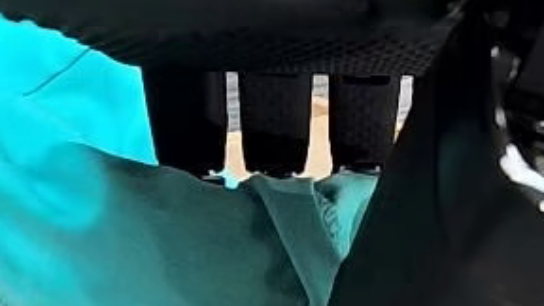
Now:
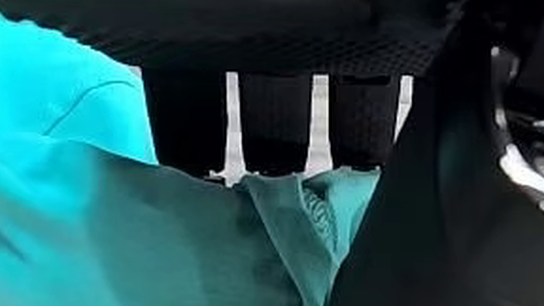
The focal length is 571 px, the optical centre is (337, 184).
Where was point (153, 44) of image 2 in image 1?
on the gripper
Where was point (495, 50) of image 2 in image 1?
on the gripper
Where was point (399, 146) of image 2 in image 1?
on the gripper
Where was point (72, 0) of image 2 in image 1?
on the gripper
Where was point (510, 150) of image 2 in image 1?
on the gripper
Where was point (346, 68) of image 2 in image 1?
on the gripper
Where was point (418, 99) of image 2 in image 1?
on the gripper
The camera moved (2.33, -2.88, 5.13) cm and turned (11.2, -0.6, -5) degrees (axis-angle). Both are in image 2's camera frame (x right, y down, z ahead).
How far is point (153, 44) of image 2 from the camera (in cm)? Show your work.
Match in image 1: it moves with the camera, so can't triangulate
Depth ≈ 7.6 cm
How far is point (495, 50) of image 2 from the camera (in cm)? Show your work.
Match in image 1: it moves with the camera, so can't triangulate
Depth ≈ 5.9 cm
